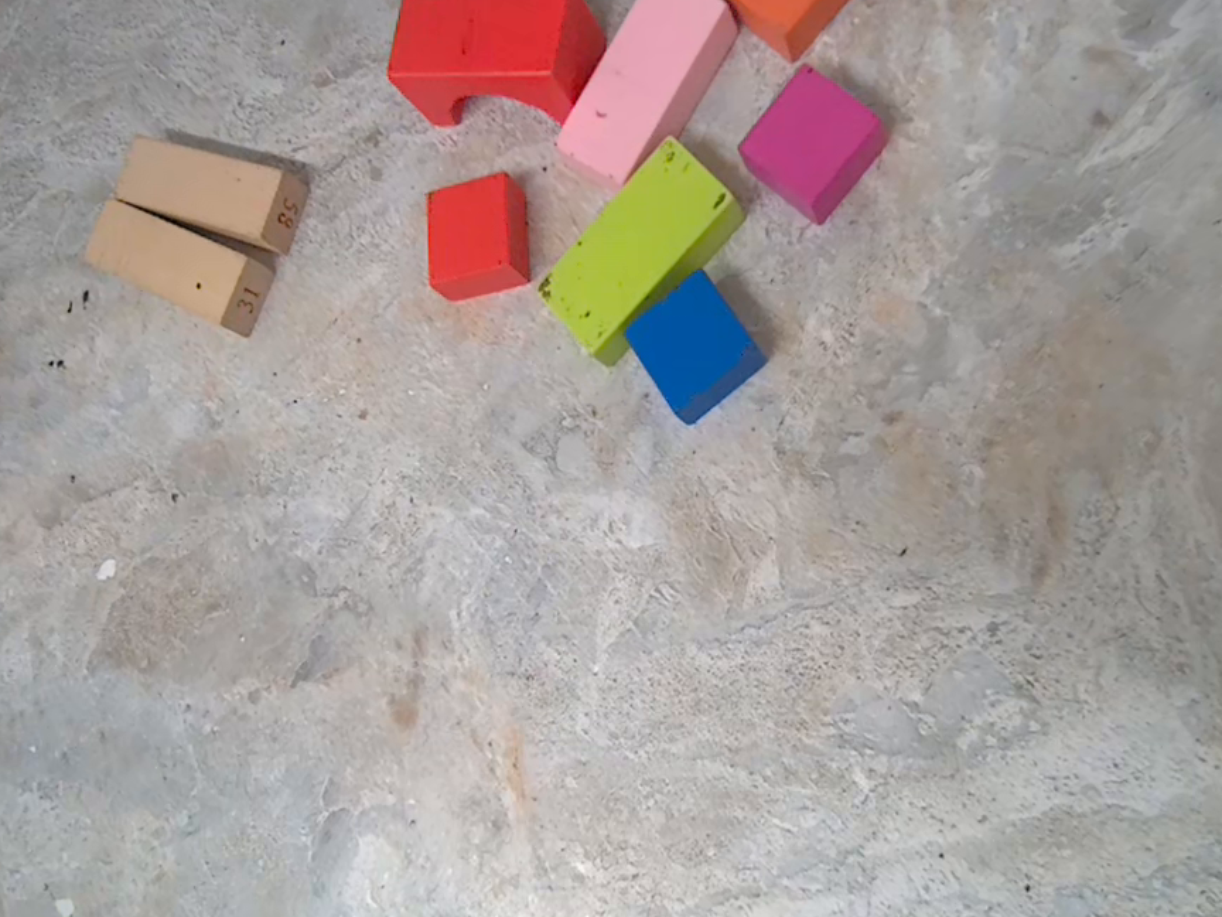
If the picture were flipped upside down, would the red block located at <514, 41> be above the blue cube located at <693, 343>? no
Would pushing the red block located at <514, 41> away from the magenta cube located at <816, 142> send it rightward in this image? no
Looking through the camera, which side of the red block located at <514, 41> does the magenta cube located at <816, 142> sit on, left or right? right
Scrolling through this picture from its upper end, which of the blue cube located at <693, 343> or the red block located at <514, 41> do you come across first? the red block
